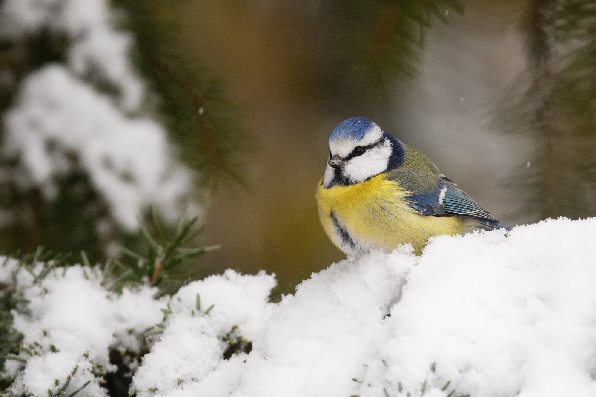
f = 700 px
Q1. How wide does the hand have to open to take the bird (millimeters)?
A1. ~63 mm

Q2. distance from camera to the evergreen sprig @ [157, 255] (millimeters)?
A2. ~280 mm

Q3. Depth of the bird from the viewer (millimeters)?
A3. ~348 mm

